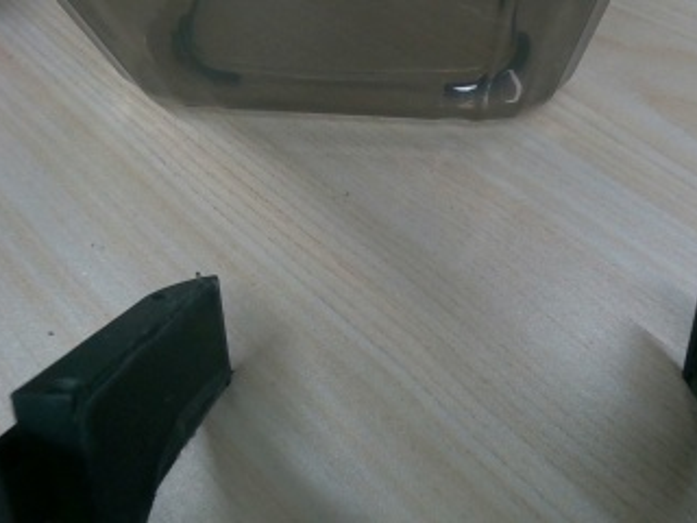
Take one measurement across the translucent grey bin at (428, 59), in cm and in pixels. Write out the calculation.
Real span ≈ 13.7 cm
Edges: (114, 59), (578, 59)
Span in the image = 578 - 114 = 464 px
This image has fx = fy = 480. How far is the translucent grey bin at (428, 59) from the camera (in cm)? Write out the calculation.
Distance from the camera = focal length * real span / span in the image = 480 * 13.7 / 464 = 14.2 cm
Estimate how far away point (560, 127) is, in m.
0.128
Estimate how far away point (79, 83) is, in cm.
13.6
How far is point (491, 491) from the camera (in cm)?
8.8
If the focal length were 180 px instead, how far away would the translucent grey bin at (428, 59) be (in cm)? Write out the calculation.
Distance from the camera = focal length * real span / span in the image = 180 * 13.7 / 464 = 5.3 cm
